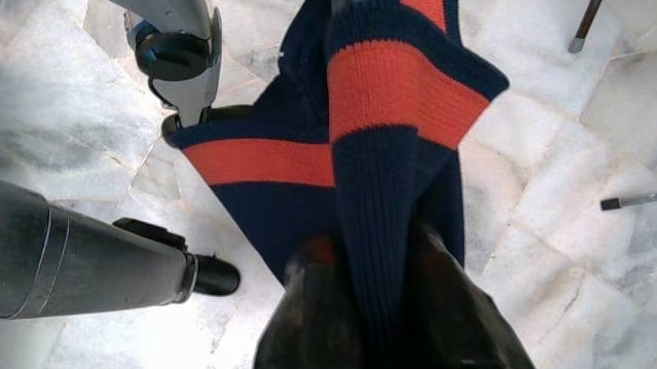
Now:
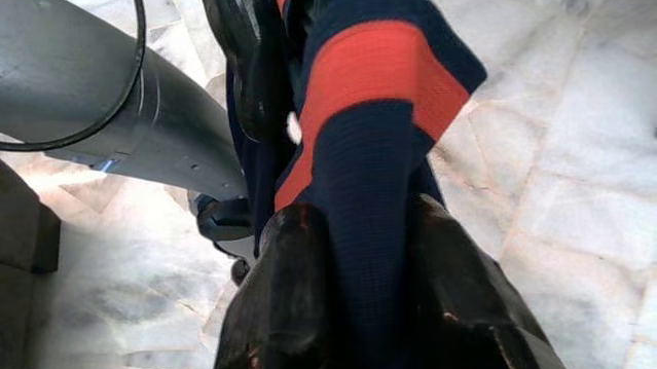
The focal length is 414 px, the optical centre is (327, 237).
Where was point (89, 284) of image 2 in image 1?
[1, 126]
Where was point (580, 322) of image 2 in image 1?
[472, 205]
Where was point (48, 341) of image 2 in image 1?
out of view
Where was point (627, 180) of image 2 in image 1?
[536, 87]
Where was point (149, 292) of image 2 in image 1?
[71, 141]
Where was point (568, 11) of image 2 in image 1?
out of view
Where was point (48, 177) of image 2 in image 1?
out of view
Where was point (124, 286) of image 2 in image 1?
[42, 132]
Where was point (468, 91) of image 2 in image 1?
on the gripper
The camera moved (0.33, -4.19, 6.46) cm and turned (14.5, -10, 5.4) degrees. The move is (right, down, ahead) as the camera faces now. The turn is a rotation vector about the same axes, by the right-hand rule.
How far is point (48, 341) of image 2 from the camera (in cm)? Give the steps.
Same point in image 1: out of view, so can't triangulate
Depth by eye ≈ 83.7 cm
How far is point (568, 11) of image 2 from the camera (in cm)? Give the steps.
Same point in image 1: out of view, so can't triangulate
Depth by eye ≈ 95.1 cm
